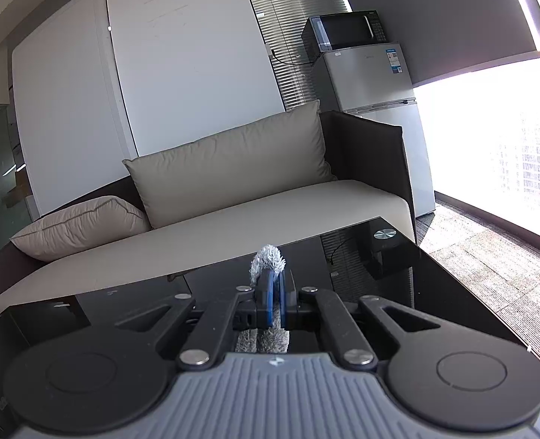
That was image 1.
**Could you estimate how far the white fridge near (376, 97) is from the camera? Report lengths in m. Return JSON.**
{"answer_m": 1.38}

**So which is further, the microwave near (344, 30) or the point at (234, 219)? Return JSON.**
{"answer": "microwave near (344, 30)"}

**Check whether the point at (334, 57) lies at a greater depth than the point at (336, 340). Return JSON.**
{"answer": true}

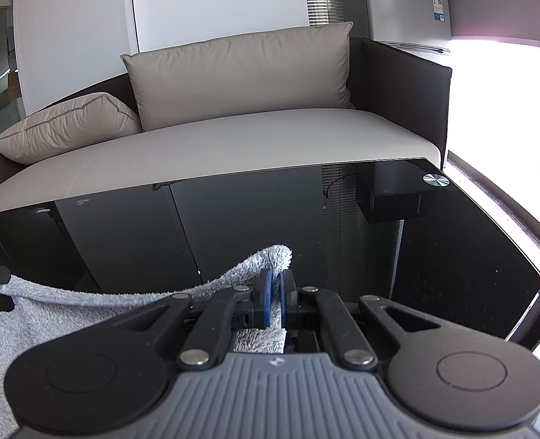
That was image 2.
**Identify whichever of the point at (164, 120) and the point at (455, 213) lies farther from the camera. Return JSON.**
{"answer": "point at (164, 120)"}

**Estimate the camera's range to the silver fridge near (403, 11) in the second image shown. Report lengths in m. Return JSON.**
{"answer_m": 0.99}

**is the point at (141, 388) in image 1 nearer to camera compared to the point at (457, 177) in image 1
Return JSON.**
{"answer": true}

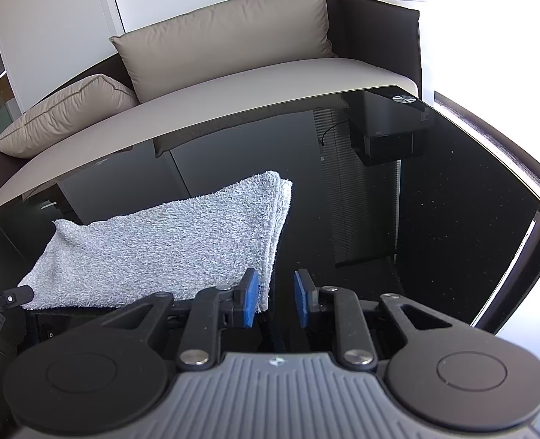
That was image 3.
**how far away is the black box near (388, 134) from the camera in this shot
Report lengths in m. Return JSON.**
{"answer_m": 0.32}

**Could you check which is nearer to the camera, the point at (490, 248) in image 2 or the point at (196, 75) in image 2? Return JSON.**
{"answer": "point at (490, 248) in image 2"}

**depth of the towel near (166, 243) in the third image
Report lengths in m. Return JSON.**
{"answer_m": 0.22}

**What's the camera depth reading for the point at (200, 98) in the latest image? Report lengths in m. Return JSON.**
{"answer_m": 0.91}

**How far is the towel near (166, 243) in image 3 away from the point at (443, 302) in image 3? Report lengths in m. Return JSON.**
{"answer_m": 0.21}

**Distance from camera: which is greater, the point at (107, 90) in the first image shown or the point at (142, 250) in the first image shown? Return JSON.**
{"answer": "point at (107, 90) in the first image shown"}

